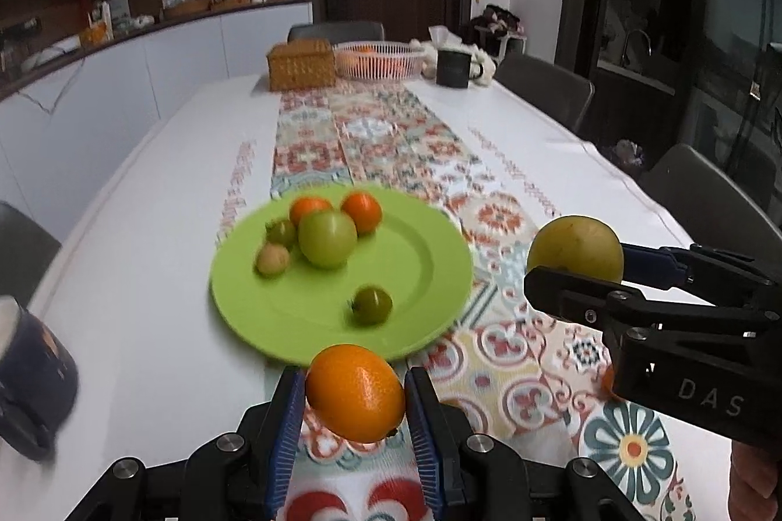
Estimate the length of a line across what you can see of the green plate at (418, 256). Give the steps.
Actual size: about 21.2 cm
Edge pixels: (211, 282), (471, 265)
Size in the image = sqrt((471 - 211)^2 + (282 - 265)^2) = 261 px
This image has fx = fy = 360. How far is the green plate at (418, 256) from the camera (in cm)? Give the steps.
Depth = focal length * actual size / size in the image = 360 * 21.2 / 261 = 29.2 cm
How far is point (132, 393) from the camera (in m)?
0.225
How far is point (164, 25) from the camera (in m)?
1.261
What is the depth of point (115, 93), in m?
1.099
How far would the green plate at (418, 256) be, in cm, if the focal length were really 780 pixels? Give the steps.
Depth = focal length * actual size / size in the image = 780 * 21.2 / 261 = 63.4 cm
